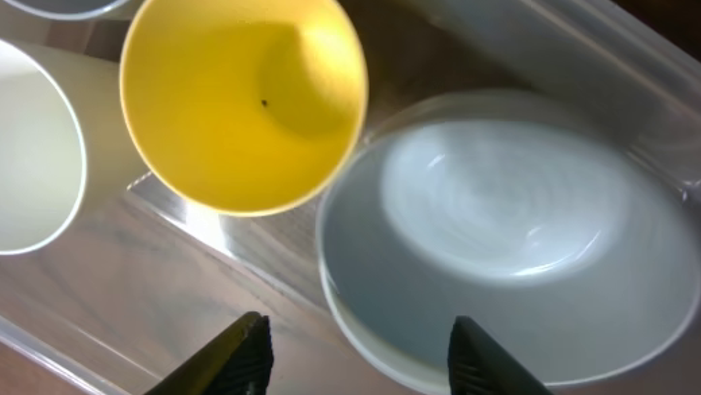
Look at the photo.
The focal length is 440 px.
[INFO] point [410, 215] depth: 219 mm
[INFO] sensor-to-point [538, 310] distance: 219 mm
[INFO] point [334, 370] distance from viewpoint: 256 mm
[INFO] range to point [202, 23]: 153 mm
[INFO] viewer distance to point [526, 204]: 212 mm
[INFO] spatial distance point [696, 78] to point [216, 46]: 210 mm
